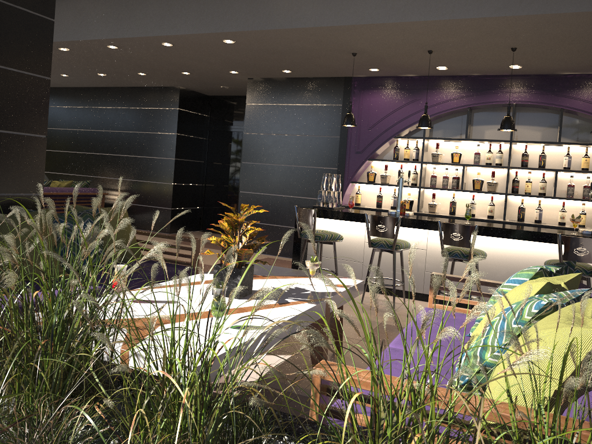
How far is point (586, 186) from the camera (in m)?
6.26
